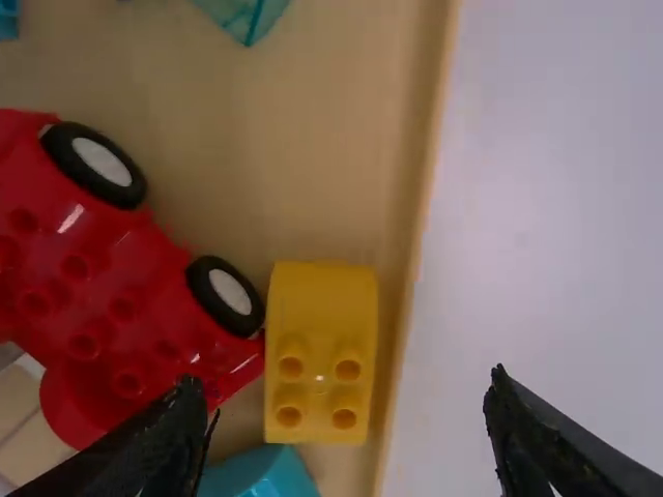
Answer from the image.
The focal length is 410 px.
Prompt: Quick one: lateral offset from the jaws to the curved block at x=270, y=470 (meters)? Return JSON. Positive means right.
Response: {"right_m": -0.023}

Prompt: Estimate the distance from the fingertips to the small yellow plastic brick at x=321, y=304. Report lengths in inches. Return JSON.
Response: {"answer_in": 1.1}

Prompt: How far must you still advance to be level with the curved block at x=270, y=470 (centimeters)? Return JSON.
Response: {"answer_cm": 1.7}

